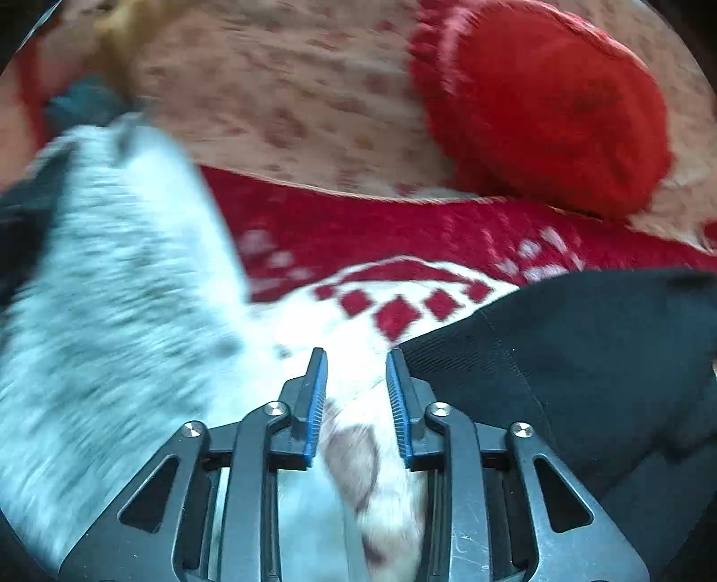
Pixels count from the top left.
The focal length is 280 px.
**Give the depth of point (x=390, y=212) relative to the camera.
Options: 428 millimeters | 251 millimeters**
251 millimeters

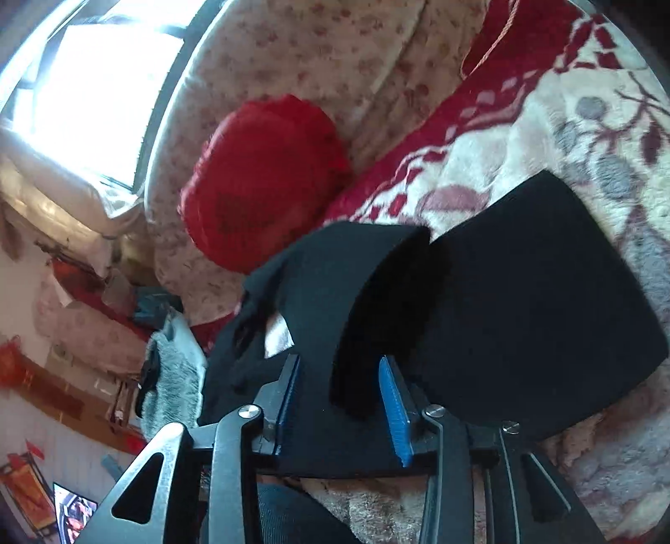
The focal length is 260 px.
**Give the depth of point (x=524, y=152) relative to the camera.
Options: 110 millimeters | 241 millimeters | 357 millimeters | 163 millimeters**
110 millimeters

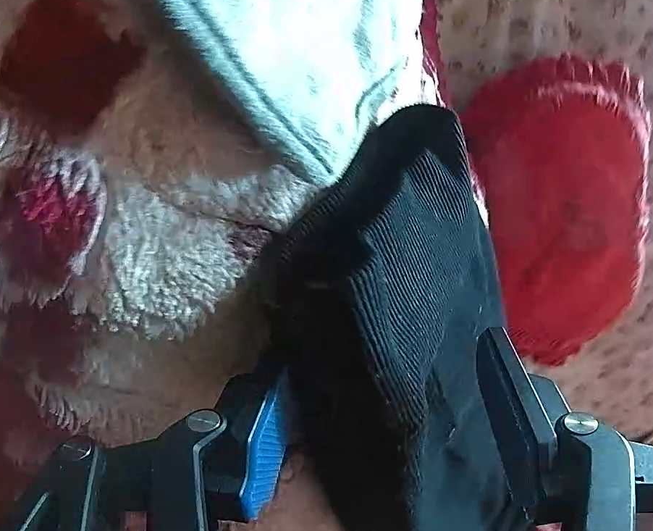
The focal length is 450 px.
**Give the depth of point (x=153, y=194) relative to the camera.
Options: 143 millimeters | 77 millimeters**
77 millimeters

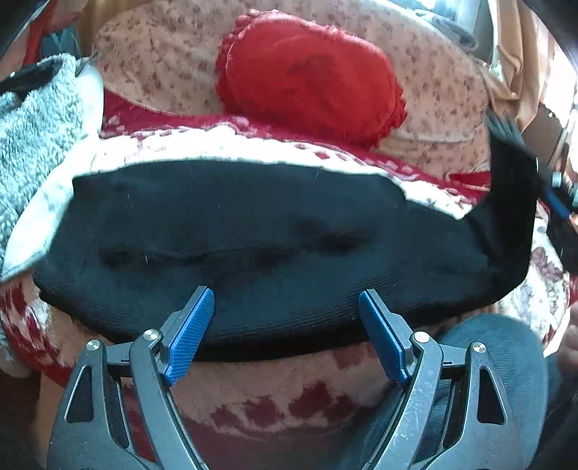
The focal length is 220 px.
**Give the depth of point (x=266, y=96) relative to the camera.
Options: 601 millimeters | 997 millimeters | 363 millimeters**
363 millimeters

